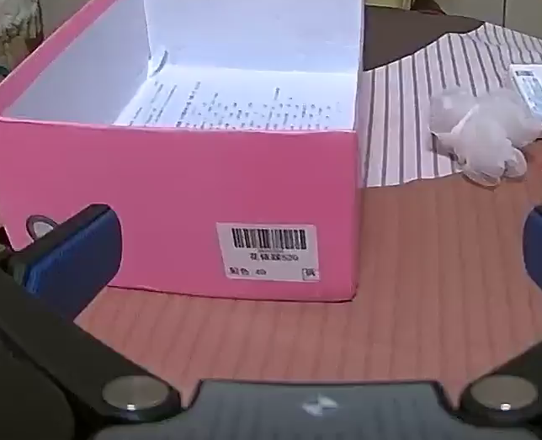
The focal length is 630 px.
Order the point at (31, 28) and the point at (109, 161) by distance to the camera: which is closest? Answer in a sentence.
The closer one is the point at (109, 161).
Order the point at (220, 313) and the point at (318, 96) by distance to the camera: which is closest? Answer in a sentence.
The closer one is the point at (220, 313).
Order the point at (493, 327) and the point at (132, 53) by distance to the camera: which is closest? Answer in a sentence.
The closer one is the point at (493, 327).
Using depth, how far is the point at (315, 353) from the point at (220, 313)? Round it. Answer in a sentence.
That's roughly 6 cm.
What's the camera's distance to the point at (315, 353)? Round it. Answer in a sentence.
The point at (315, 353) sits about 32 cm away.
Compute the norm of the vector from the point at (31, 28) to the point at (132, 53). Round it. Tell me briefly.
approx 91 cm
